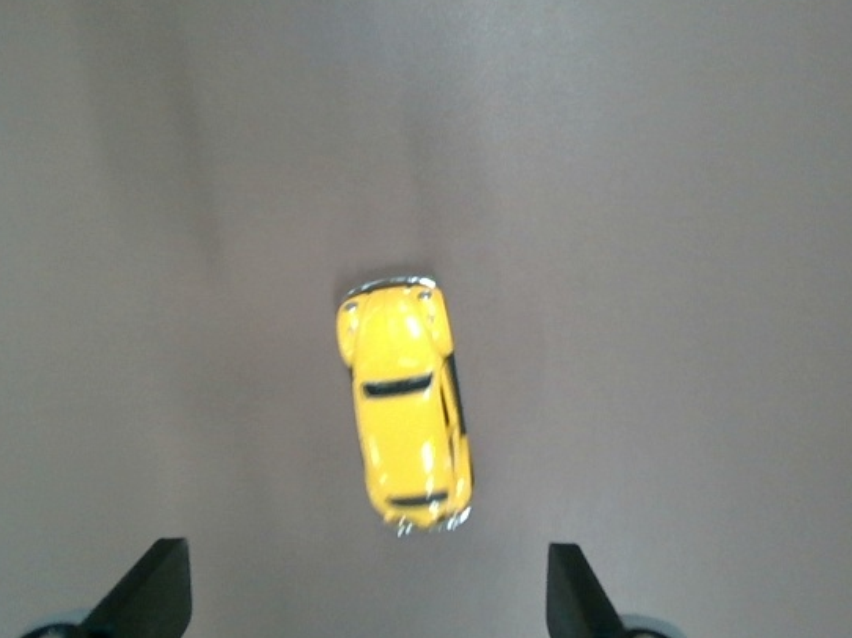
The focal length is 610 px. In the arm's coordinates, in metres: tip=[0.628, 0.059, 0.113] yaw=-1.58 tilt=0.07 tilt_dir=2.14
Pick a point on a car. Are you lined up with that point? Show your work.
Car: at (406, 403)
Where the gripper would land: (397, 451)
Error right in the image ≈ 0.004 m
Error up in the image ≈ 0.020 m
Image right, in the arm's axes = (cos(yaw), sin(yaw)) = (cos(-1.58), sin(-1.58)) = (-0.009, -1.000)
Image up, in the arm's axes = (-sin(yaw), cos(yaw)) = (1.000, -0.009)
Move = error right · image right + error up · image up = 0.004 · (-0.009, -1.000) + 0.020 · (1.000, -0.009) = (0.020, -0.004) m
New position = tip + move = (0.628, 0.059) + (0.020, -0.004) = (0.648, 0.055) m
Distance to move = √(0.020² + (-0.004)²) = 0.02040 m
Lined up (within 0.02 m)? 0.02040 ≥ 0.02, so no
